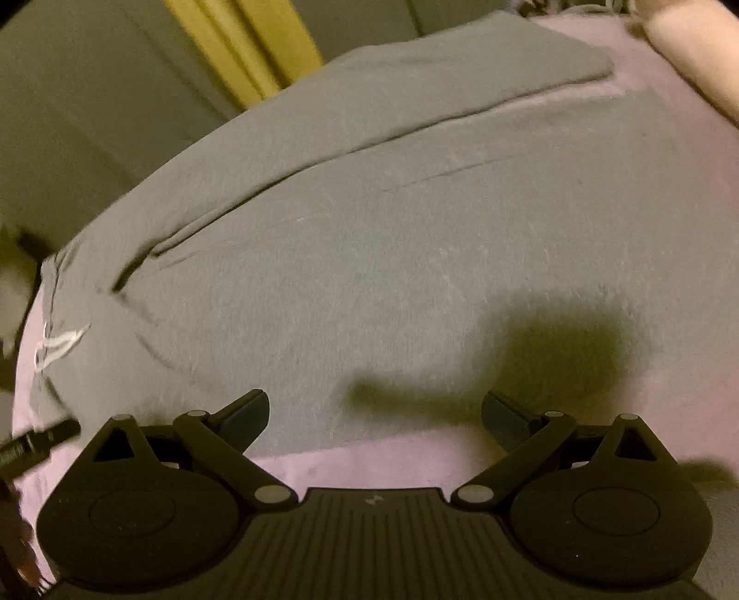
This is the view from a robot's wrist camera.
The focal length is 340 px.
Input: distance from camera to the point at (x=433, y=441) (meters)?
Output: 0.208m
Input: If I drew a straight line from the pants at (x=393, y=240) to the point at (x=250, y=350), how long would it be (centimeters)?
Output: 15.3cm
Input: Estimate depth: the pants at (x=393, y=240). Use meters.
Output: 0.278m
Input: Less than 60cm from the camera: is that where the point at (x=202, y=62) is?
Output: no
